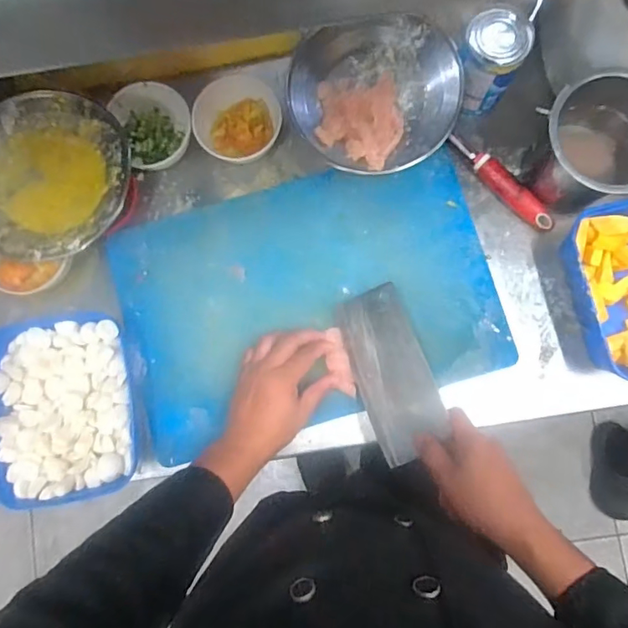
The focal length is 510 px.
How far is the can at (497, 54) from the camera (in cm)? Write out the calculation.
Edge pixels: (526, 16), (462, 111)
Real size ≈ 13.6 cm
Size in pixels = sqrt((526 - 462)^2 + (111 - 16)^2) = 115 px
Distance from the camera = focal length * real size / size in pixels = 510 * 13.6 / 115 = 60.3 cm
